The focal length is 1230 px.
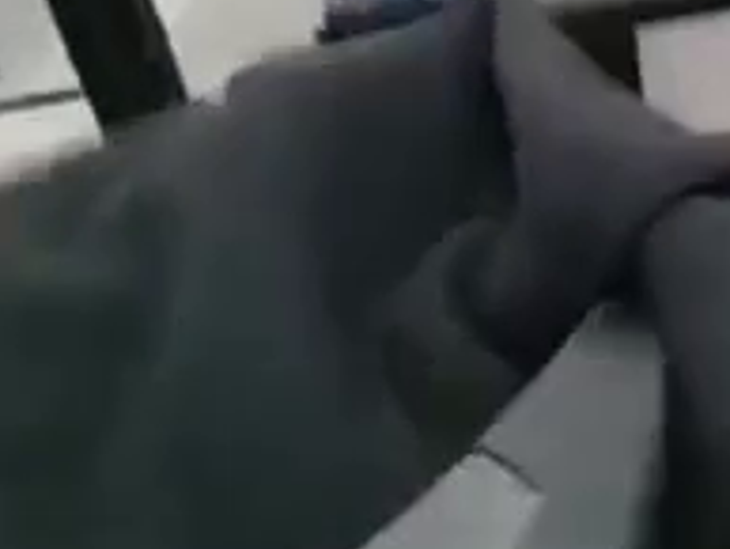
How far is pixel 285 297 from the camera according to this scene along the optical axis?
12.9 centimetres

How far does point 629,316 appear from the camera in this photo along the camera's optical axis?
97mm

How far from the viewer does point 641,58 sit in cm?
100.7

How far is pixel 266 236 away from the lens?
13.2 cm

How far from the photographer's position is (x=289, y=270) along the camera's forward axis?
13.0 centimetres

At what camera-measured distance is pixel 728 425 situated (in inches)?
3.34

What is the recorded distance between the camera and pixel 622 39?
94.3 centimetres

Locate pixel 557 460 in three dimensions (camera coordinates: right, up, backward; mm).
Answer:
(12, -11, -73)

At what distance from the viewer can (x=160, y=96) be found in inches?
23.49

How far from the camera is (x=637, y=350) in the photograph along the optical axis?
9.0cm
